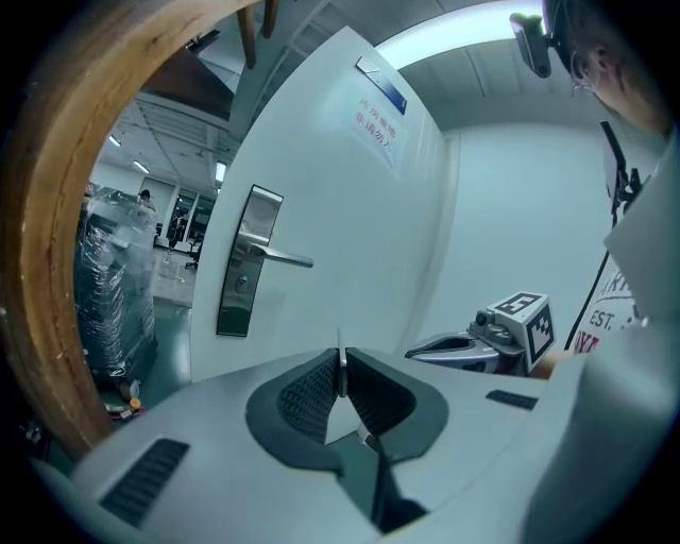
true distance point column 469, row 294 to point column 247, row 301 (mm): 876
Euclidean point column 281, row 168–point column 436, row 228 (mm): 805
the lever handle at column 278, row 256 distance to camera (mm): 293
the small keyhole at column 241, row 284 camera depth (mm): 312
